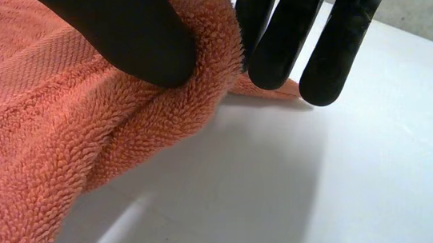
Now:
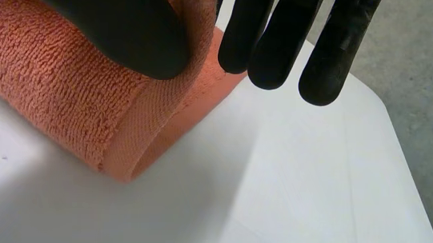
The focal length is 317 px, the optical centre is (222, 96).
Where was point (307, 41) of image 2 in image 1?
[426, 39]
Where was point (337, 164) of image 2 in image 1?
out of view
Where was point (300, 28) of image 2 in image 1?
on the gripper
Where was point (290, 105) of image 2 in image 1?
out of view
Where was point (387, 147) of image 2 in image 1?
out of view
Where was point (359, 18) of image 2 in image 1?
on the gripper
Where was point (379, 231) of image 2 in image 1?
out of view
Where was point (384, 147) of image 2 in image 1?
out of view
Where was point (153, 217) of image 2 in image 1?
out of view
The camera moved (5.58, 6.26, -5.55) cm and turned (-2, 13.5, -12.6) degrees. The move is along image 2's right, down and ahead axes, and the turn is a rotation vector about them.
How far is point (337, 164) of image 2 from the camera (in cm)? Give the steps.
Match in image 1: out of view, so can't triangulate
Estimated depth ≈ 31.9 cm
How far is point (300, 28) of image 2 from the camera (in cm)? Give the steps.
Match in image 1: it moves with the camera, so can't triangulate
Estimated depth ≈ 12.5 cm
